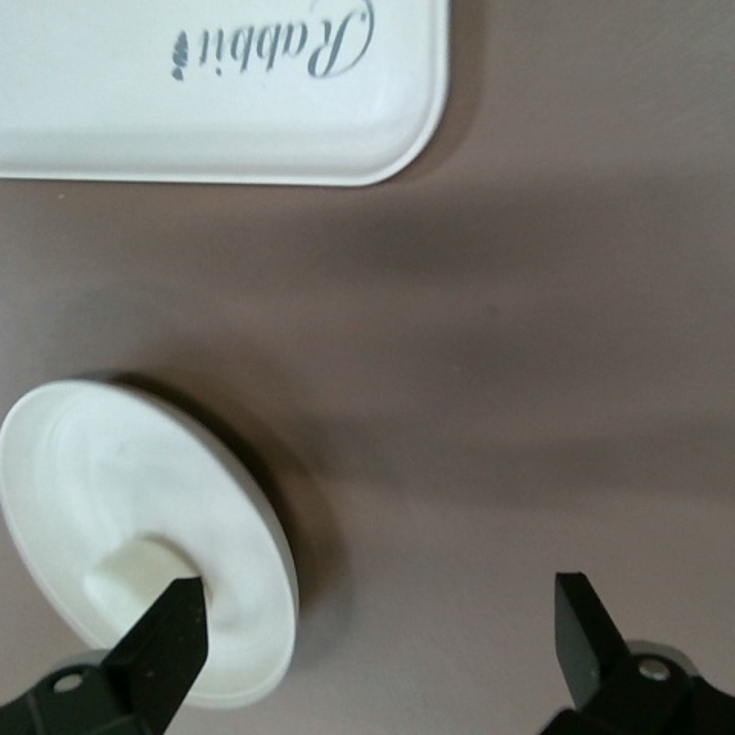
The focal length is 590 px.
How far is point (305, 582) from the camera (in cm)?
29.7
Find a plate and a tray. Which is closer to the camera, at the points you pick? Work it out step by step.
Plate: pixel (81, 475), depth ≈ 31.1 cm
Tray: pixel (189, 92), depth ≈ 21.9 cm
Depths: 21.9 < 31.1
Answer: tray
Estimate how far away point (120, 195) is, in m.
0.256
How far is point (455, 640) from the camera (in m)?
0.273
